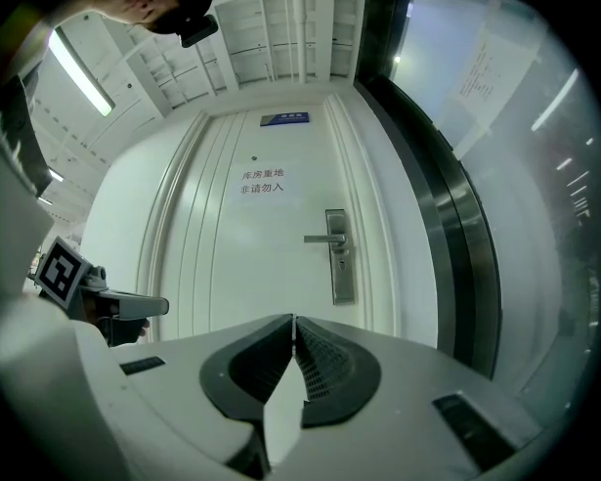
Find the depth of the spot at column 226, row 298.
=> 0.468 m.
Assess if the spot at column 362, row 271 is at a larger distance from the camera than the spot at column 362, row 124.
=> No.
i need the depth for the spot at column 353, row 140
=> 0.596 m.
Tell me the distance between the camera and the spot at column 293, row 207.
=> 0.559 m.
